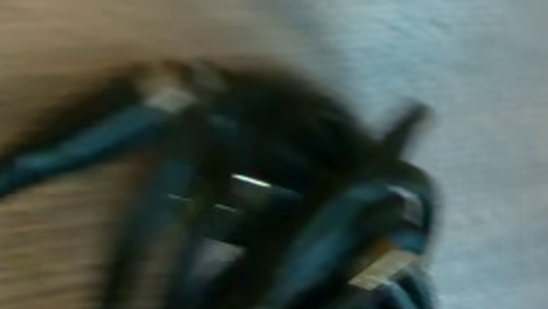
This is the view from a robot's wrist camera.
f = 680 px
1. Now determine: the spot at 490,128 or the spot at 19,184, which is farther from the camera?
the spot at 490,128
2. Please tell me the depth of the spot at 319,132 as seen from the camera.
roughly 15.3 cm
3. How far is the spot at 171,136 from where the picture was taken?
roughly 14.3 cm
